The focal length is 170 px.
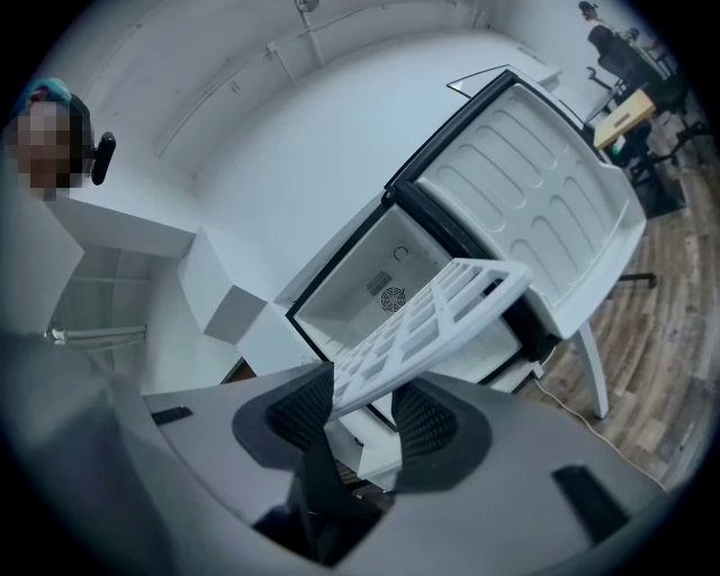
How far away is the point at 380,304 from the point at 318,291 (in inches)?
9.38

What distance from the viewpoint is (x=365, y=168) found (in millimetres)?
801

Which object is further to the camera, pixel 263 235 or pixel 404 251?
pixel 263 235

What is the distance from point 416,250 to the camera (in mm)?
505

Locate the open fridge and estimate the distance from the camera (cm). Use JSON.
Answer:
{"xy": [371, 296], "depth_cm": 56.9}

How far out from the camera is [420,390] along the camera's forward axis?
0.077 m

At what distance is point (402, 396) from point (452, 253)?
27.3 cm

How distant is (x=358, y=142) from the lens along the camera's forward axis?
0.813 metres

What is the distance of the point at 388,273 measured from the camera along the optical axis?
1.784 feet

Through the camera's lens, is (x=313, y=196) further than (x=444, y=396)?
Yes

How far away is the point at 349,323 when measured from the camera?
1.921 ft

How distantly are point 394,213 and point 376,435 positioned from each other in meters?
0.600

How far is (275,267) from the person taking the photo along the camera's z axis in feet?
2.820

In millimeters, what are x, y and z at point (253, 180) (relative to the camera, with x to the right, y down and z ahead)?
(-719, -711, 928)

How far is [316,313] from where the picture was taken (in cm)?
47.8

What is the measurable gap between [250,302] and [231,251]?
35.0 cm

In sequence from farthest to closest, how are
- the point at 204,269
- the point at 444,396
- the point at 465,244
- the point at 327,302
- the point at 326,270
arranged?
the point at 204,269, the point at 327,302, the point at 326,270, the point at 465,244, the point at 444,396

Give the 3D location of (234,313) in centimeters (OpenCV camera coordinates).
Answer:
(-65.7, 14.5, 76.4)

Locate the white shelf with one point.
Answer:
(433,315)
